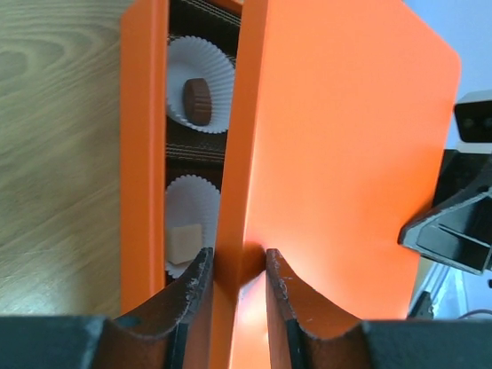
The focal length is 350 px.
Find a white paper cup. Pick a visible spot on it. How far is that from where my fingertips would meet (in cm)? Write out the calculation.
Where the fingertips would meet: pixel (237, 252), depth ≈ 14.9 cm
White paper cup: pixel (194, 58), depth ≈ 26.2 cm
Ahead = object depth - fingertip depth = 26.2 - 14.9 = 11.3 cm
Right of the fingertips ≈ -3.4 cm
Down from the fingertips ≈ -13.3 cm
Straight-line distance = √(ahead² + right² + down²) = √(11.3² + (-3.4)² + (-13.3)²) = 17.8 cm
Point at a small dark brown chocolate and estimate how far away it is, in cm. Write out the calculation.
Pixel: (197, 101)
Edge pixels: (197, 78), (197, 124)
Size in the image = 124 - 78 = 46 px
Real size ≈ 3.7 cm
Depth = focal length × real size / size in the image = 350 × 3.7 / 46 = 28.2 cm
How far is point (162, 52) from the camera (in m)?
0.205
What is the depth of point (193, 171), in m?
0.250
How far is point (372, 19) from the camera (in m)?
0.177
